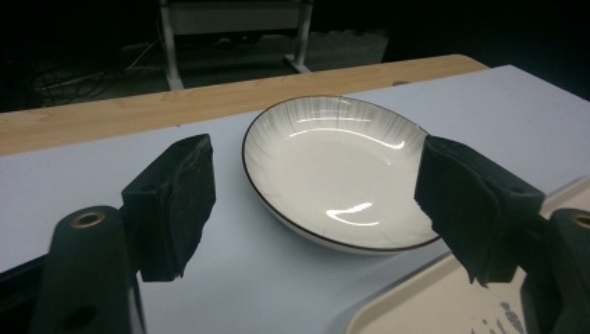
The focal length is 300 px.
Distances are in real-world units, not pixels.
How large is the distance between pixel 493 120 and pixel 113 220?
0.45 metres

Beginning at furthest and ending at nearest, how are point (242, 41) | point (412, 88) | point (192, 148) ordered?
1. point (242, 41)
2. point (412, 88)
3. point (192, 148)

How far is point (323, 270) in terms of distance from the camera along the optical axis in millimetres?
207

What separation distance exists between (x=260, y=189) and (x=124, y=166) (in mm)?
119

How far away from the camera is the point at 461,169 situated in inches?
3.14

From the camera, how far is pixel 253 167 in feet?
0.80

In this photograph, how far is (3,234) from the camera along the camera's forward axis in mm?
195

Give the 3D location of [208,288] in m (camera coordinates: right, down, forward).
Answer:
(-0.054, 0.075, 0.187)

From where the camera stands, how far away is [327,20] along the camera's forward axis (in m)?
2.16

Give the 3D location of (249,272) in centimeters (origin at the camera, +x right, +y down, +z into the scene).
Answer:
(-3.0, 6.9, 19.9)

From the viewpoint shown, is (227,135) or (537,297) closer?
(537,297)

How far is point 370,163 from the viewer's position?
11.73 inches

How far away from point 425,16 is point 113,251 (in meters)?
1.36

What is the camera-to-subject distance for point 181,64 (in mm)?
1746

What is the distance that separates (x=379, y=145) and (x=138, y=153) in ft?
0.75

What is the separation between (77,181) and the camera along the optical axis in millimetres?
235

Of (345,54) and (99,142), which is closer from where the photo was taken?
(99,142)

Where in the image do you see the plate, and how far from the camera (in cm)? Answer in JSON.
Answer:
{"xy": [334, 174], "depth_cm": 27.9}
